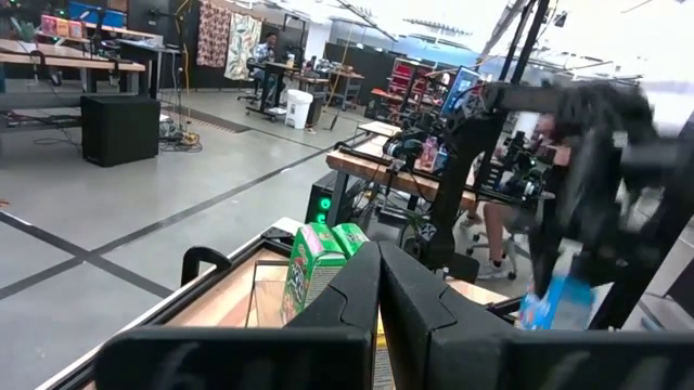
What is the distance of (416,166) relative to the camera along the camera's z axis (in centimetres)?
204.6

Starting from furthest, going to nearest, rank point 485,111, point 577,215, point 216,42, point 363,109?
1. point 363,109
2. point 216,42
3. point 485,111
4. point 577,215

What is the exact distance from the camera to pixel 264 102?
21.211 ft

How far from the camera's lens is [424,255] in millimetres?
708

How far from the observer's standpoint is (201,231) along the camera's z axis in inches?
103.18

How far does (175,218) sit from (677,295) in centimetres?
454.5

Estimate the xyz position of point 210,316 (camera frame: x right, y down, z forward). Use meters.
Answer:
(-0.245, 0.211, 0.619)

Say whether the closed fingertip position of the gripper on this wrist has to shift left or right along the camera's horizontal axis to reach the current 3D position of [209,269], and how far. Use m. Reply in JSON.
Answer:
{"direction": "left", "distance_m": 0.294}

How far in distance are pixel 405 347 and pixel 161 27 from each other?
5.284 metres

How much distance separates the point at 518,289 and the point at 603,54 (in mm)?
4005

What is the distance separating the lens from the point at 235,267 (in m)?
0.758

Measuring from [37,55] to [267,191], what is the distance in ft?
6.866

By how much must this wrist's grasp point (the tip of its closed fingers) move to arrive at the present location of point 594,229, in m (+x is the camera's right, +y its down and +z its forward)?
(0.276, 0.017, 0.296)

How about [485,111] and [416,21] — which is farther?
[416,21]

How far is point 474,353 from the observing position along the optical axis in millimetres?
46

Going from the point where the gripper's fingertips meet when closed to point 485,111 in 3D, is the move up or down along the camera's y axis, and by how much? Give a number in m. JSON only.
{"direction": "up", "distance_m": 0.171}

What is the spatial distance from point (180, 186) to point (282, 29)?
149.19 inches

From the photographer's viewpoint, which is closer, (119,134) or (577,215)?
(577,215)

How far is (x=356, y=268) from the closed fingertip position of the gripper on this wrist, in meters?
0.026

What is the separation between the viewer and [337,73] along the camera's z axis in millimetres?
6011

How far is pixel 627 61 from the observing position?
14.823 ft

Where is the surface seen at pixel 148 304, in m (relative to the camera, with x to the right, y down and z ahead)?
(-1.051, 0.559, 1.819)

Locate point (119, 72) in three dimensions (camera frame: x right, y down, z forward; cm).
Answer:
(-227.2, -124.9, 344.2)

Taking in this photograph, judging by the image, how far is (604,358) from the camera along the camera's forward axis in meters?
0.036

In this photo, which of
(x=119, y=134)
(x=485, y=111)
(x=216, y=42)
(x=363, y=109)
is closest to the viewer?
(x=485, y=111)

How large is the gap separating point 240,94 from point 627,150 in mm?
7502
